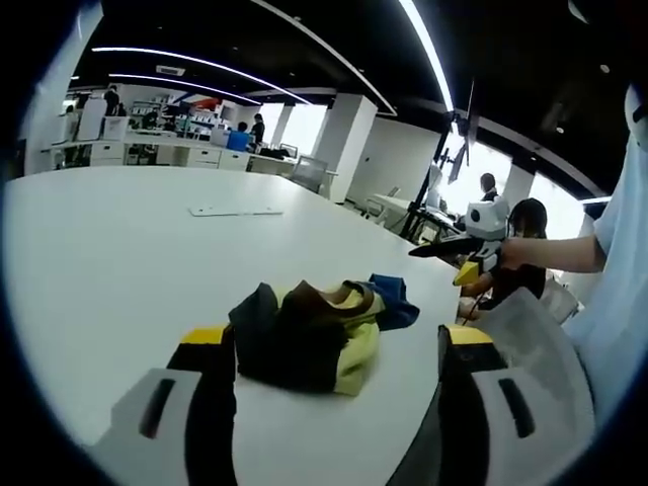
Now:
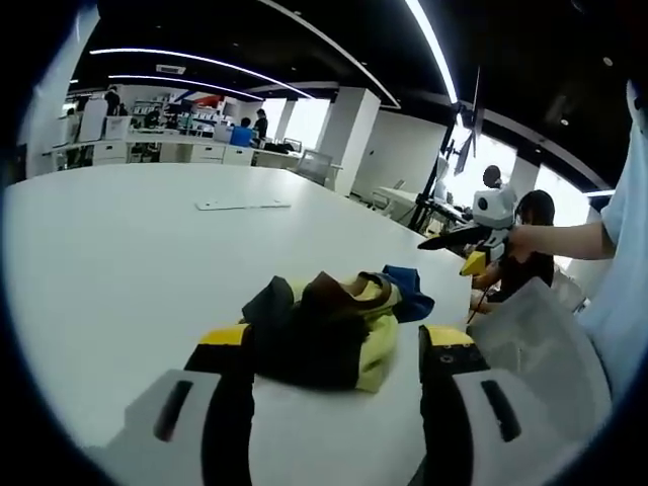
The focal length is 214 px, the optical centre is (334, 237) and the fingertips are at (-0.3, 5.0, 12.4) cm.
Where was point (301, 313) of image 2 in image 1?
[282, 319]
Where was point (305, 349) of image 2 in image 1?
[287, 353]
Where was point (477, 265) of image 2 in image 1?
[470, 275]
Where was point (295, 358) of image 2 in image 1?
[278, 362]
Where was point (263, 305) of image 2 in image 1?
[249, 310]
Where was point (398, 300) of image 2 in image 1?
[381, 308]
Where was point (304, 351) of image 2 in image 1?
[286, 355]
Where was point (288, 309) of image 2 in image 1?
[272, 314]
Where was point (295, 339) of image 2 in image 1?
[278, 344]
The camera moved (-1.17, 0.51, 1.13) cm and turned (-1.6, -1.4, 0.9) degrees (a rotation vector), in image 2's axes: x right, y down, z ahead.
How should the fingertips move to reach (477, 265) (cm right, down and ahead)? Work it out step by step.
Same point in image 1: (470, 275)
Lens distortion: too large to triangulate
Estimated depth ≈ 25.1 cm
Right of the camera ≈ 20.2 cm
Down from the camera ≈ 4.1 cm
From the fingertips = (right, down, depth) - fingertips = (20.2, 4.1, 25.1) - (-0.3, 5.0, 12.4) = (20.5, -0.9, 12.7) cm
Between the fingers? no
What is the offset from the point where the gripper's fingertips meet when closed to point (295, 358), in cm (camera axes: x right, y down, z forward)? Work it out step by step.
Same point in image 1: (278, 362)
Lens distortion: too large to triangulate
Estimated depth ≈ 17.6 cm
Right of the camera ≈ -3.7 cm
Down from the camera ≈ 11.5 cm
From the fingertips = (right, down, depth) - fingertips = (-3.7, 11.5, 17.6) - (-0.3, 5.0, 12.4) = (-3.4, 6.5, 5.2) cm
Between the fingers? no
